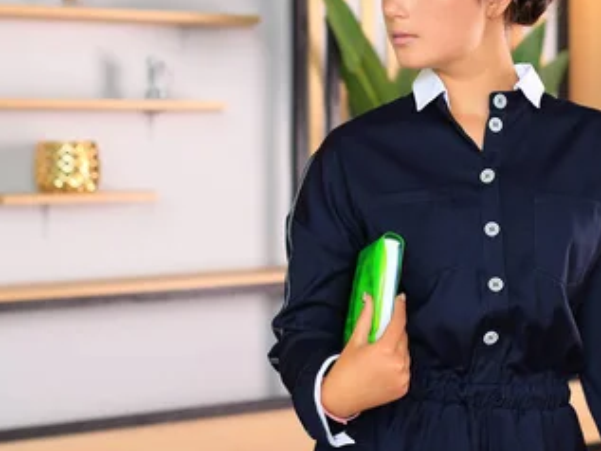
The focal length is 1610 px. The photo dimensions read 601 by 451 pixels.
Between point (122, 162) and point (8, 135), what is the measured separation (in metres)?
0.31

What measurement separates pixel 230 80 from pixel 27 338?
84 cm

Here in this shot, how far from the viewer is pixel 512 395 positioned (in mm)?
1631

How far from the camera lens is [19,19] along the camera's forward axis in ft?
12.7

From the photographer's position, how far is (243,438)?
393 cm

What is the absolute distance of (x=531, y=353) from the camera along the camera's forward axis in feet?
5.33

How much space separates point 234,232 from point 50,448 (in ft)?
2.71

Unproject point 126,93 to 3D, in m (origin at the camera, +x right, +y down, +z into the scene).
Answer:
(-0.43, -0.33, 4.01)

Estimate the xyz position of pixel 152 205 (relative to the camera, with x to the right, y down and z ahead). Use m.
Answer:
(-0.37, -0.05, 4.09)

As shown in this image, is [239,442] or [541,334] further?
[239,442]

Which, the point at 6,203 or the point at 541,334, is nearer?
the point at 541,334

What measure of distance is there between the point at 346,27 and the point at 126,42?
55cm

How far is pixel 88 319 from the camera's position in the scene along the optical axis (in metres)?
4.01

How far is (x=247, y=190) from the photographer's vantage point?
4.22m

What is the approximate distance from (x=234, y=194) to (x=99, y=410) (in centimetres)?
65

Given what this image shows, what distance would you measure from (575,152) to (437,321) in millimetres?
232

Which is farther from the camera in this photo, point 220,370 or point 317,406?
point 220,370

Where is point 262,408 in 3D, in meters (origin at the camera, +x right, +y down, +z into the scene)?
(-0.09, 0.45, 3.97)

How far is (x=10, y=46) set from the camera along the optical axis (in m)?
3.85

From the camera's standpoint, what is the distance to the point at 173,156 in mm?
4104

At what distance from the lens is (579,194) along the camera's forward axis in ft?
5.38
